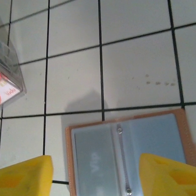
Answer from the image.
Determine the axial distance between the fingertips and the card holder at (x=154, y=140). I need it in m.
0.088 m.
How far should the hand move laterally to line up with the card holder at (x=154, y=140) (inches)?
Right by 2.9 in.
